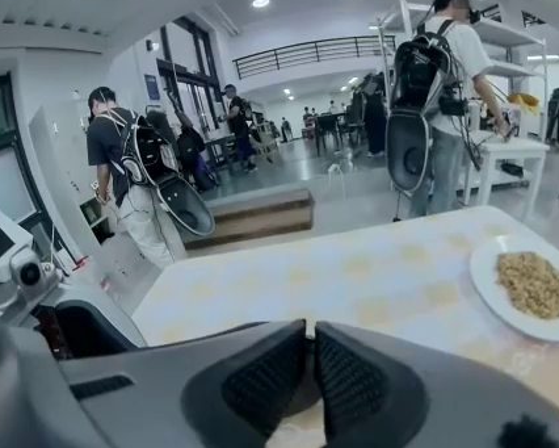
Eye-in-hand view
Q: Need depth of the spot at (147, 113) from the camera. [centimeters] Roughly is fine. Leave out the unit.
A: 229
Q: Need depth of the spot at (463, 344) from the camera. [centimeters] Roughly is fine. Leave out the unit.
A: 10
Q: Need depth of the spot at (189, 359) from the camera. [centimeters] Roughly is fine. Leave out the unit.
A: 6
Q: Need depth of the spot at (449, 284) from the camera. [centimeters] Roughly is fine. Leave out the unit.
A: 15
